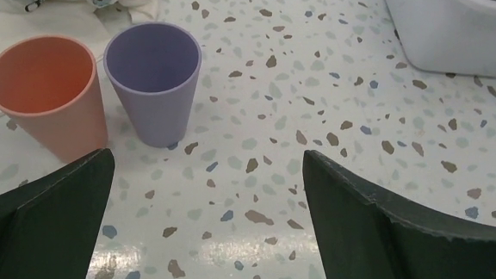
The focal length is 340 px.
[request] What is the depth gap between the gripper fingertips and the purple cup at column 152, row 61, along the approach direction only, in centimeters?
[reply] 18.9cm
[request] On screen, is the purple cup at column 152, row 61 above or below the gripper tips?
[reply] above
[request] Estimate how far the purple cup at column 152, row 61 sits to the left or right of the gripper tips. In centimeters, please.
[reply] left: 6.8cm
